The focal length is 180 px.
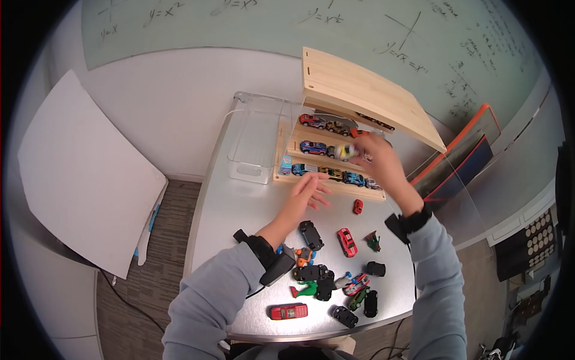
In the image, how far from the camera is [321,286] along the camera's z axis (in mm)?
320

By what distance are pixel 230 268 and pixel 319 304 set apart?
20.1cm

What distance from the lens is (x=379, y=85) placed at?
12.31 inches

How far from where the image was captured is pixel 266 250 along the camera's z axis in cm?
29.8

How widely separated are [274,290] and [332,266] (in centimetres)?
13.4

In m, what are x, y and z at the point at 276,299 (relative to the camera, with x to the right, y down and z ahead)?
(-0.026, 0.211, 0.307)

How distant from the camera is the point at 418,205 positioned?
0.865 feet

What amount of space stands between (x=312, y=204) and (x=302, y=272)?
5.48 inches

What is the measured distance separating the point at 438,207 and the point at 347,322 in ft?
1.888

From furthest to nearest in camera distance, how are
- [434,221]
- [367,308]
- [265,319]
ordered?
1. [367,308]
2. [265,319]
3. [434,221]

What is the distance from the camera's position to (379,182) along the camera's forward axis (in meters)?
0.295

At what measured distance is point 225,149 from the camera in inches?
17.23

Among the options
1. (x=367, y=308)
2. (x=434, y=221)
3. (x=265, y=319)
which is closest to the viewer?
(x=434, y=221)

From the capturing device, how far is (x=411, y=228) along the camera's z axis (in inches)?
11.21

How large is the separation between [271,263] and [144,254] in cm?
103.6

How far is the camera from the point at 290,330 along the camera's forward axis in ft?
0.915

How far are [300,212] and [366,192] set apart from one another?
0.242 metres

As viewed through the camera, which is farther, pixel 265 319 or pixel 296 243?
pixel 296 243

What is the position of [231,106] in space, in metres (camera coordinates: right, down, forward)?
(-0.188, -0.266, 0.535)

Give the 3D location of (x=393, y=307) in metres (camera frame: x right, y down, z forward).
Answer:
(0.262, 0.299, 0.338)

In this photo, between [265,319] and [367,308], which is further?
[367,308]

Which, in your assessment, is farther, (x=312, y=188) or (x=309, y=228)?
(x=309, y=228)

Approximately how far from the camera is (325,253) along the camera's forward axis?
37.5 cm
